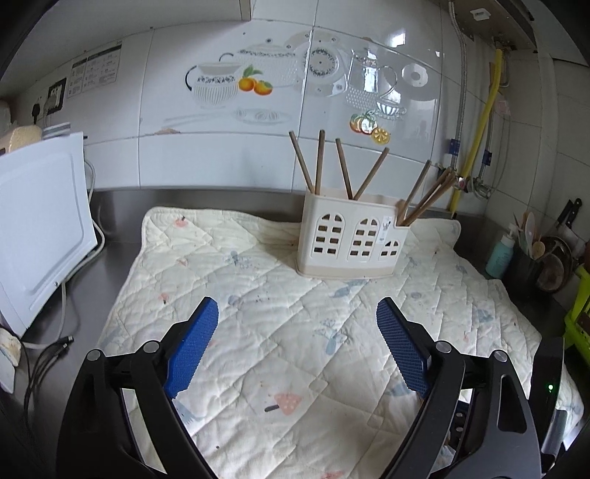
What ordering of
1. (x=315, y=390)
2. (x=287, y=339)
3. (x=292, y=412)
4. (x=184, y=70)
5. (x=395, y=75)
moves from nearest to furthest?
(x=292, y=412) → (x=315, y=390) → (x=287, y=339) → (x=184, y=70) → (x=395, y=75)

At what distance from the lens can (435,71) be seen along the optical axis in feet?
1.188

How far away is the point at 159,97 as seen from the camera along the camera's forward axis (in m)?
0.319

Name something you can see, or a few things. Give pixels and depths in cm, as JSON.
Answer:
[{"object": "quilted mat", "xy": [258, 295], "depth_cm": 32.6}]

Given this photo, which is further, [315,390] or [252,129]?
[252,129]

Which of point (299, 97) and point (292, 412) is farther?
point (299, 97)

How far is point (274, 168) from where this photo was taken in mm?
432

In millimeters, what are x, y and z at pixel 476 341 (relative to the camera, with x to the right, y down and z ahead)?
(293, 168, 254)

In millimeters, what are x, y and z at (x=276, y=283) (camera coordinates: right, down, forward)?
(-33, 73, 358)

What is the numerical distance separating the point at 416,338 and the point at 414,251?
0.512 meters

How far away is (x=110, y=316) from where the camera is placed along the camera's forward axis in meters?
0.222

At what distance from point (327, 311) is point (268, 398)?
157 millimetres

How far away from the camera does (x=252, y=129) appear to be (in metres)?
0.389

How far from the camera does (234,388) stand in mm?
187

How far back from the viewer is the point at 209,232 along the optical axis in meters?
0.422

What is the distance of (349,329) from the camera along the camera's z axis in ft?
0.930

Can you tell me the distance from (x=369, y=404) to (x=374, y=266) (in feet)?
0.837

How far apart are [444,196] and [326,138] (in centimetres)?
37.2
